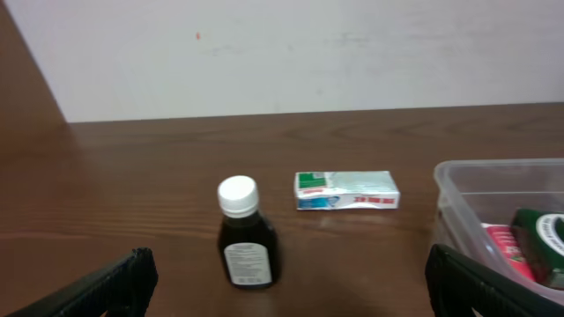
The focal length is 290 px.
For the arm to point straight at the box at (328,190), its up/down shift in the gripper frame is 11 cm down.
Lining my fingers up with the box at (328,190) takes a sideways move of 5 cm right.
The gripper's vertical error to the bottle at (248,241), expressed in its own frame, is 9 cm down.
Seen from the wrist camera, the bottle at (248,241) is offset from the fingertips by 3 cm left.
